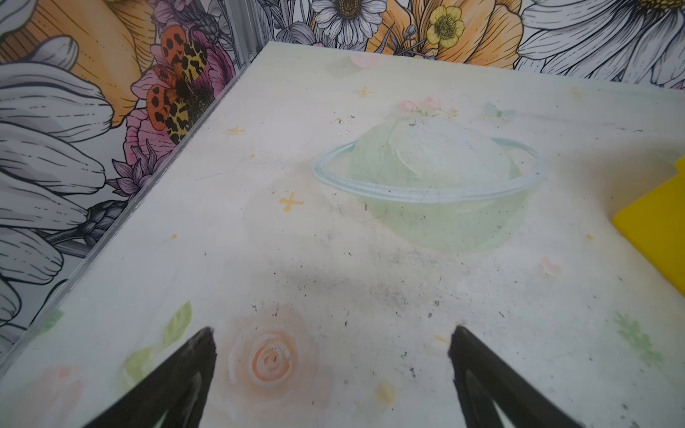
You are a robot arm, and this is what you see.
Which is farther out, the spot at pixel [212, 297] or the spot at pixel [413, 194]? Use a full sentence.

Checking the spot at pixel [212, 297] against the spot at pixel [413, 194], the farther from the camera turns out to be the spot at pixel [413, 194].

Which is farther out, the spot at pixel [179, 20] or the spot at pixel [184, 315]? Use a full sentence.

Checking the spot at pixel [179, 20] against the spot at pixel [184, 315], the farther from the camera turns out to be the spot at pixel [179, 20].

Which is farther out, the spot at pixel [127, 251] or the spot at pixel [382, 364]? Use a full sentence.

Checking the spot at pixel [127, 251] against the spot at pixel [382, 364], the farther from the camera turns out to be the spot at pixel [127, 251].

Along the viewing direction, how far away is the spot at pixel [329, 223], in metres? Use a full sentence.

The z-distance from the camera to the spot at pixel [329, 223] is 0.238 m.

how far is it the spot at pixel [212, 297] to the spot at pixel [184, 315]
(Unit: metres) Use a full sentence.

The Euclidean distance from the spot at pixel [212, 297] to the spot at pixel [184, 315] measures 0.022 m.

Kindly provide the distance between the spot at pixel [329, 223] and the spot at pixel [413, 194]. (Unit: metres) Use a full sentence.

From the spot at pixel [329, 223] to the spot at pixel [413, 194] it is 0.096 m.

Find the real distance, not the image one, between the spot at pixel [127, 251] and the spot at pixel [382, 364]. (Unit: metres) Use a full sentence.

The direct distance between the spot at pixel [127, 251] and the spot at pixel [382, 364] works out to 0.238 m.

